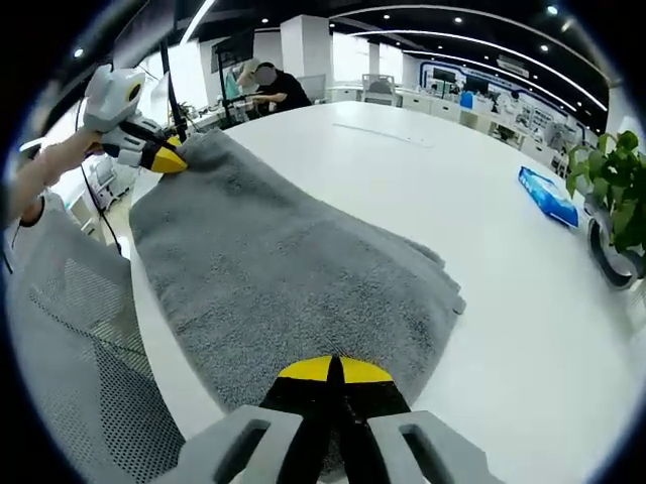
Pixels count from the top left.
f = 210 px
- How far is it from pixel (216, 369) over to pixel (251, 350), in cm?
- 2.8 cm
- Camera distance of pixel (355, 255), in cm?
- 16.6 cm
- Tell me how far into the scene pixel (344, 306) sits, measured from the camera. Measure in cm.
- 13.5 cm
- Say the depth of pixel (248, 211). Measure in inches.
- 7.8 in
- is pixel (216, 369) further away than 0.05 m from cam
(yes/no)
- Yes
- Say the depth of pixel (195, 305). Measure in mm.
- 135 mm
